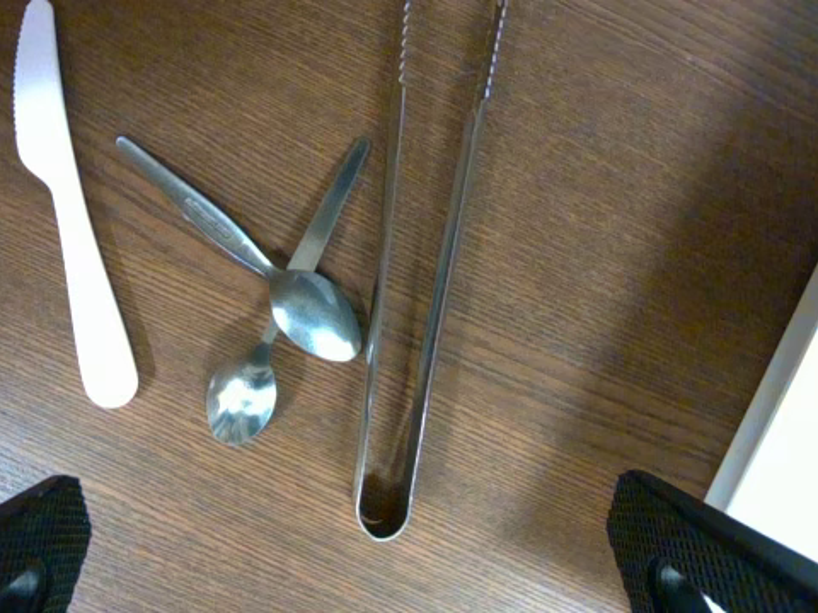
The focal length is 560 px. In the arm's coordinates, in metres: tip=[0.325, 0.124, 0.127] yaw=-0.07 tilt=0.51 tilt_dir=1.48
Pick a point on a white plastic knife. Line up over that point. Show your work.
White plastic knife: pixel (106, 363)
Going straight down, the gripper lands at: (344, 407)
Gap right in the image ≈ -0.096 m
Gap up in the image ≈ 0.016 m
Image right, in the arm's axes = (cos(yaw), sin(yaw)) = (cos(-0.07), sin(-0.07)) = (0.998, -0.070)
Image up, in the arm's axes = (-sin(yaw), cos(yaw)) = (0.070, 0.998)
Move = gap right × image right + gap up × image up = -0.096 × (0.998, -0.070) + 0.016 × (0.070, 0.998) = (-0.095, 0.023) m
Goal = tip + move = (0.325, 0.124) + (-0.095, 0.023) = (0.230, 0.147) m
Length of the move = √((-0.095)² + 0.023²) = 0.098 m
Lined up before moving (within 0.02 m)? 0.098 ≥ 0.02, so no
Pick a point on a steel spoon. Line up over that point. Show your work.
Steel spoon: pixel (311, 309)
Going straight down, the gripper lands at: (344, 407)
Gap right in the image ≈ -0.014 m
Gap up in the image ≈ 0.040 m
Image right, in the arm's axes = (cos(yaw), sin(yaw)) = (cos(-0.07), sin(-0.07)) = (0.998, -0.070)
Image up, in the arm's axes = (-sin(yaw), cos(yaw)) = (0.070, 0.998)
Move = gap right × image right + gap up × image up = -0.014 × (0.998, -0.070) + 0.040 × (0.070, 0.998) = (-0.011, 0.041) m
Goal = tip + move = (0.325, 0.124) + (-0.011, 0.041) = (0.314, 0.165) m
Length of the move = √((-0.011)² + 0.041²) = 0.042 m
Lined up before moving (within 0.02 m)? 0.042 ≥ 0.02, so no
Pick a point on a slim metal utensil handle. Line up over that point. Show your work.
Slim metal utensil handle: pixel (382, 528)
Going straight down, the gripper lands at: (344, 407)
Gap right in the image ≈ 0.017 m
Gap up in the image ≈ -0.051 m
Image right, in the arm's axes = (cos(yaw), sin(yaw)) = (cos(-0.07), sin(-0.07)) = (0.998, -0.070)
Image up, in the arm's axes = (-sin(yaw), cos(yaw)) = (0.070, 0.998)
Move = gap right × image right + gap up × image up = 0.017 × (0.998, -0.070) + (-0.051) × (0.070, 0.998) = (0.013, -0.052) m
Goal = tip + move = (0.325, 0.124) + (0.013, -0.052) = (0.338, 0.072) m
Length of the move = √(0.013² + (-0.052)²) = 0.054 m
Lined up before moving (within 0.02 m)? 0.054 ≥ 0.02, so no
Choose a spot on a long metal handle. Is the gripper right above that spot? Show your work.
Long metal handle: pixel (193, 203)
Going straight down, the gripper lands at: (344, 407)
Gap right in the image ≈ -0.064 m
Gap up in the image ≈ 0.084 m
Image right, in the arm's axes = (cos(yaw), sin(yaw)) = (cos(-0.07), sin(-0.07)) = (0.998, -0.070)
Image up, in the arm's axes = (-sin(yaw), cos(yaw)) = (0.070, 0.998)
Move = gap right × image right + gap up × image up = -0.064 × (0.998, -0.070) + 0.084 × (0.070, 0.998) = (-0.058, 0.088) m
Goal = tip + move = (0.325, 0.124) + (-0.058, 0.088) = (0.267, 0.212) m
Length of the move = √((-0.058)² + 0.088²) = 0.105 m
Lined up (within 0.02 m)? 0.105 ≥ 0.02, so no
